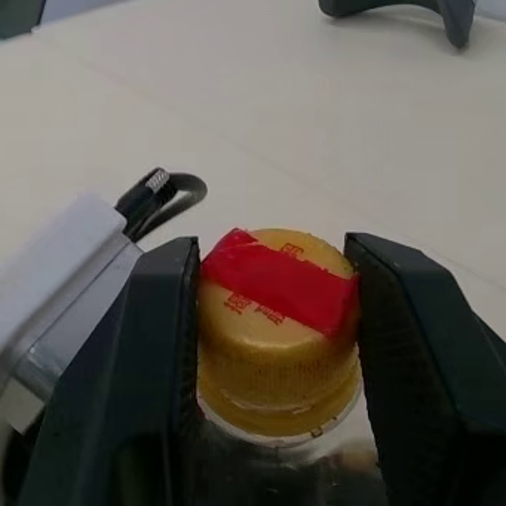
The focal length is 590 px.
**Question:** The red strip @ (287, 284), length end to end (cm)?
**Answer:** 2.2 centimetres.

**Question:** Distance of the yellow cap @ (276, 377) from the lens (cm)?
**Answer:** 8.4 centimetres.

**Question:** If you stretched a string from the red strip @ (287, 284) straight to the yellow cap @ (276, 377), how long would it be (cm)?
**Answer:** 1.4 centimetres.

